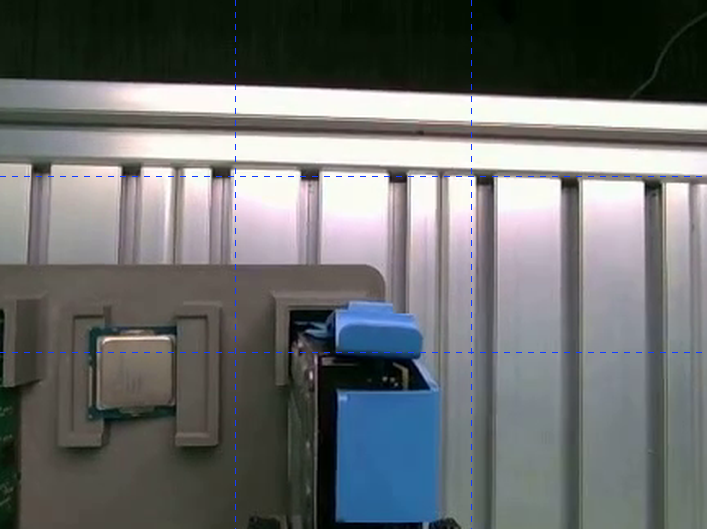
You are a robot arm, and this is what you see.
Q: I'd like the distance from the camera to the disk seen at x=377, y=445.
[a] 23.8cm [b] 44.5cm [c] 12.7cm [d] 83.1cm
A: c
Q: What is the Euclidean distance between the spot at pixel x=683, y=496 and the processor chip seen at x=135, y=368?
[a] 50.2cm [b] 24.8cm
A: b
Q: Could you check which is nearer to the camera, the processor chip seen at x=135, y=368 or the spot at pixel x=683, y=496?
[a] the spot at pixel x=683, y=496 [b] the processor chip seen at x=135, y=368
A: b
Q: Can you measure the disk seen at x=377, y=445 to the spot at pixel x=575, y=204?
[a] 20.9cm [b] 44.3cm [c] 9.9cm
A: a
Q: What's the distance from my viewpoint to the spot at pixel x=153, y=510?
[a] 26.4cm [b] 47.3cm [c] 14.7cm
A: a
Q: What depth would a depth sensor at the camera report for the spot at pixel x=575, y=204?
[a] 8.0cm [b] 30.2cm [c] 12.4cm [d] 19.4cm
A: b
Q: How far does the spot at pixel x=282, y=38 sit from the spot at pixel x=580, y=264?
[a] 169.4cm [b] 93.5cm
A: b
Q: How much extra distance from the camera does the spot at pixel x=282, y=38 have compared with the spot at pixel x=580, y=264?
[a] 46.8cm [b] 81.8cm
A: b
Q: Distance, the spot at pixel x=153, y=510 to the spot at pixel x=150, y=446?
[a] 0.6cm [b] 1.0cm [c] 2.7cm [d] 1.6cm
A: c
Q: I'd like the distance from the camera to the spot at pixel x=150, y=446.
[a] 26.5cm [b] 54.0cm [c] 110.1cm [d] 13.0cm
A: a
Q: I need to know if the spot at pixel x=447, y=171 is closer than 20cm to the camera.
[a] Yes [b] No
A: b
